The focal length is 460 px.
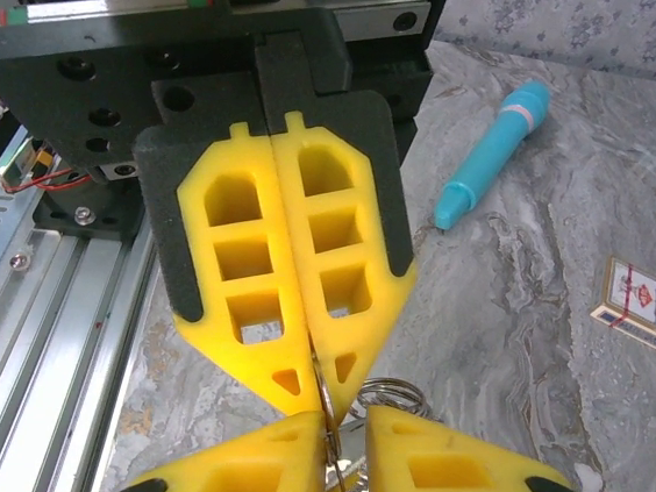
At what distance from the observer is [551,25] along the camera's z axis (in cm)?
61.8

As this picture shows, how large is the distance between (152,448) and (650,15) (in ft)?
2.524

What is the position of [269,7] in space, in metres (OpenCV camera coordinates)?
(-0.013, -0.054, 0.104)

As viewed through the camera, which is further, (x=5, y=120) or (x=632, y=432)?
(x=5, y=120)

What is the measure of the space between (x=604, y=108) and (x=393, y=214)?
59.5 cm

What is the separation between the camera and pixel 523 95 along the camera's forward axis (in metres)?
0.463

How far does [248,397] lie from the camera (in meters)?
0.278

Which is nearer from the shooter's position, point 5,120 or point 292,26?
point 292,26

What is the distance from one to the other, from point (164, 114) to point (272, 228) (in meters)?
0.033

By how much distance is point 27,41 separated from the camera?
88 mm

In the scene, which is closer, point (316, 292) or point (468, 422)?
point (316, 292)

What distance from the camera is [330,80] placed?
9.5cm

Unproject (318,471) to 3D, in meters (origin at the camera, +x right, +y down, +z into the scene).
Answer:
(-0.002, 0.039, 0.077)

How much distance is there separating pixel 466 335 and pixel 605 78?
0.493 m

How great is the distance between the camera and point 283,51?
94 millimetres

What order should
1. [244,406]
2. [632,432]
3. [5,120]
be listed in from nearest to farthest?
[244,406] → [632,432] → [5,120]

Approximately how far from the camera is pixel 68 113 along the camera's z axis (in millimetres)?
101

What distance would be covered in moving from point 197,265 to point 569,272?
1.234ft

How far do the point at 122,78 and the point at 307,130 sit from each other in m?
0.041

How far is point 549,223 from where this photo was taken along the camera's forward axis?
415mm

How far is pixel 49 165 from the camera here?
36.1 centimetres

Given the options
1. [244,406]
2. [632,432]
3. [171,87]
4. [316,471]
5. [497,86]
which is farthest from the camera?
[497,86]

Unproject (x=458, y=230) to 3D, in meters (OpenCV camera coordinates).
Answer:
(0.114, -0.013, 0.392)
